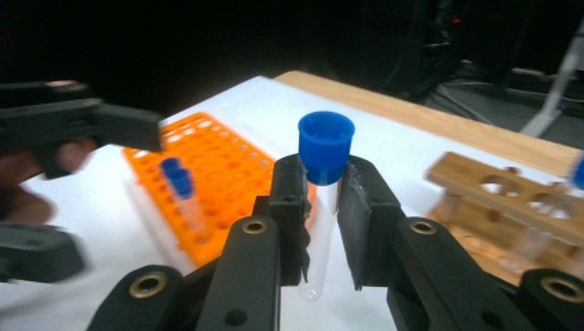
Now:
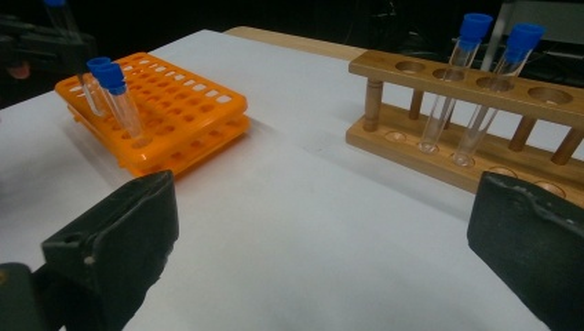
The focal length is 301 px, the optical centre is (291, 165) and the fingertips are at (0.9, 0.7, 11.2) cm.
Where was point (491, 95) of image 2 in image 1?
out of view
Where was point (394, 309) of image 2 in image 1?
out of view
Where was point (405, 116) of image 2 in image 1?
[482, 216]
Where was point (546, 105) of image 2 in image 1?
out of view
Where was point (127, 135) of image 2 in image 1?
[188, 225]
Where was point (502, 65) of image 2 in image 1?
out of view
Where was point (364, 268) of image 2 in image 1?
out of view
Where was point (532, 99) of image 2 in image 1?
out of view
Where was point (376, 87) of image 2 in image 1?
[455, 196]
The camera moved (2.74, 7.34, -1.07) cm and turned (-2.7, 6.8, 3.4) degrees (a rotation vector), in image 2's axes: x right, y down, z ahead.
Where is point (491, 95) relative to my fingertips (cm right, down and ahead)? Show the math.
In image 1: out of view, so can't triangulate
Depth ≈ 19.5 cm
Right of the camera = (x - centre x) × depth / focal length = (491 - 291) × 19.5 / 301 = 13.0 cm
Down from the camera = (y - centre y) × depth / focal length = (95 - 165) × 19.5 / 301 = -4.5 cm
Offset = (right, down, depth) - fingertips = (13.0, -4.5, 19.5) - (0.9, 0.7, 11.2) = (12.1, -5.2, 8.3) cm
Between the fingers? no
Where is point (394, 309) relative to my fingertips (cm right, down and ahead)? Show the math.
In image 1: out of view, so can't triangulate
Depth ≈ 18.2 cm
Right of the camera = (x - centre x) × depth / focal length = (394 - 291) × 18.2 / 301 = 6.2 cm
Down from the camera = (y - centre y) × depth / focal length = (309 - 165) × 18.2 / 301 = 8.7 cm
Offset = (right, down, depth) - fingertips = (6.2, 8.7, 18.2) - (0.9, 0.7, 11.2) = (5.3, 8.0, 7.0) cm
Between the fingers? no
